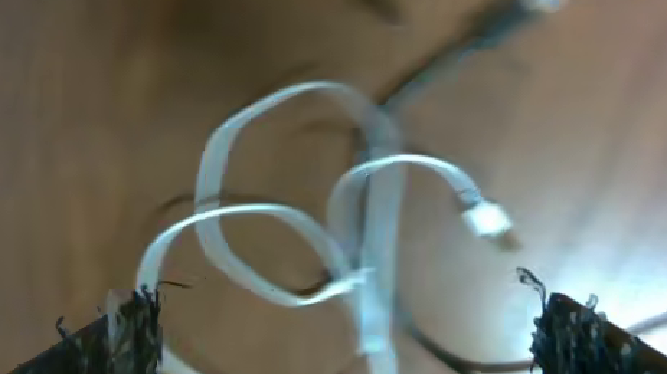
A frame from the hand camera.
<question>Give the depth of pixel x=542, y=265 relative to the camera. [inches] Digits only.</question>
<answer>9.1</answer>
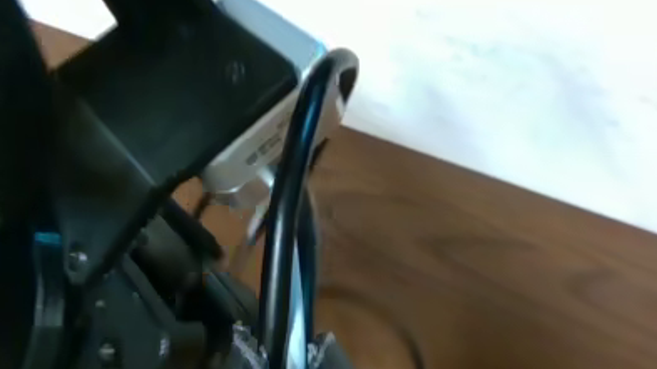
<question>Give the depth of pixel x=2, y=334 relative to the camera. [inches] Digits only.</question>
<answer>4.4</answer>
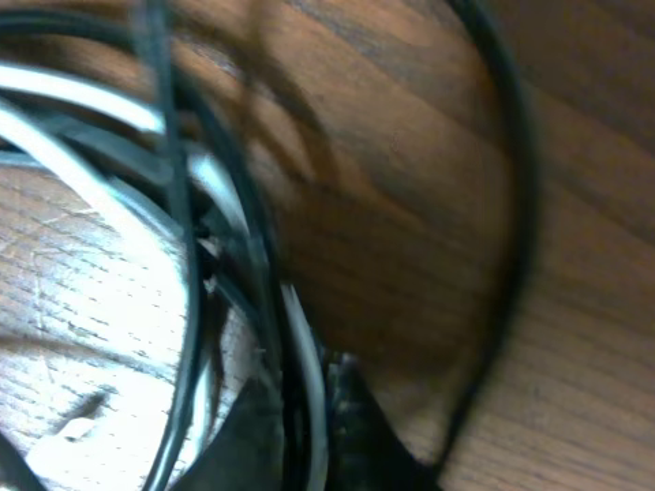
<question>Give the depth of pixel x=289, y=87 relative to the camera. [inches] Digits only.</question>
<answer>3.6</answer>
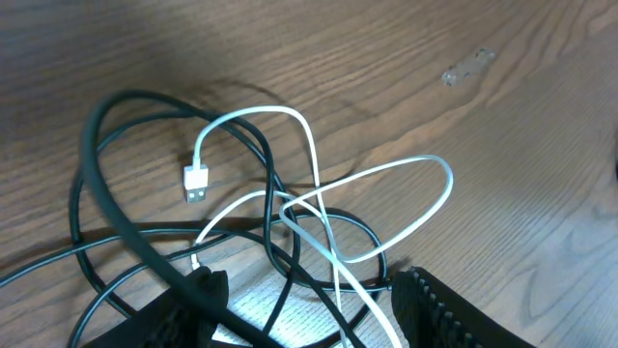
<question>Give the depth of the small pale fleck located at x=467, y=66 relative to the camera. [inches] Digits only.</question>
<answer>12.4</answer>
